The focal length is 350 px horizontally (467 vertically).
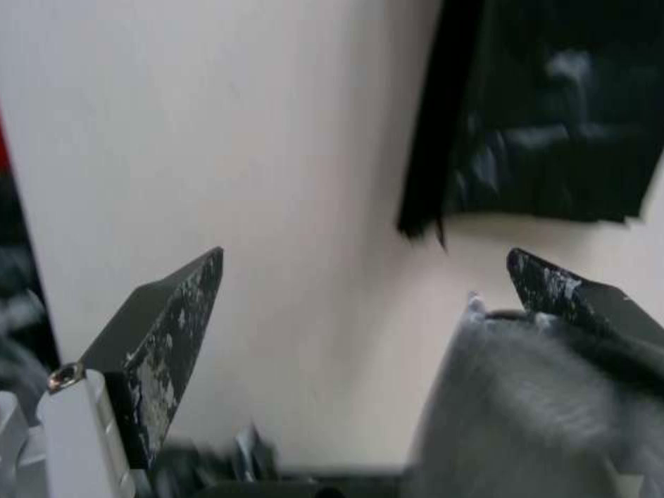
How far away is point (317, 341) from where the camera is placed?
490 mm

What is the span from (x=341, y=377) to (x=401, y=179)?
23.4 cm

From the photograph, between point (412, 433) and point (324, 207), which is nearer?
point (324, 207)

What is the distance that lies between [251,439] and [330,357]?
13.4cm

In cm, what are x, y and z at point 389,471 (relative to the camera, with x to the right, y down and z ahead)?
(9.6, 28.0, 57.4)

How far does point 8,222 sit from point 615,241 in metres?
0.812

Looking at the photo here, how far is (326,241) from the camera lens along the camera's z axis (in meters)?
0.447

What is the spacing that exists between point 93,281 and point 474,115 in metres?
0.499

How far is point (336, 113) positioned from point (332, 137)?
2.2cm

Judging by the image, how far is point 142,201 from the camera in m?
0.430

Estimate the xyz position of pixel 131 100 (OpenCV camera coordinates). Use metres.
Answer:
(-0.231, -0.128, 0.396)

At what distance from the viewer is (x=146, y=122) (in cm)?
40.3

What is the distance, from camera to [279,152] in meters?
0.414

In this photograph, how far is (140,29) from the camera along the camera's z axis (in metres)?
0.375

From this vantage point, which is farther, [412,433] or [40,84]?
[412,433]

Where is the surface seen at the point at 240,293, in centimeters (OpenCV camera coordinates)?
(-12.3, 4.5, 46.8)

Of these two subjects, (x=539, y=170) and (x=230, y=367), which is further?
(x=230, y=367)

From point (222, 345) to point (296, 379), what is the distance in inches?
4.45

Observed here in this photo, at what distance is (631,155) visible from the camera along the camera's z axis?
1.207 ft

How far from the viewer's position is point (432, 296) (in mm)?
472

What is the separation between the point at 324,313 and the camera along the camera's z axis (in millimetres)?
477
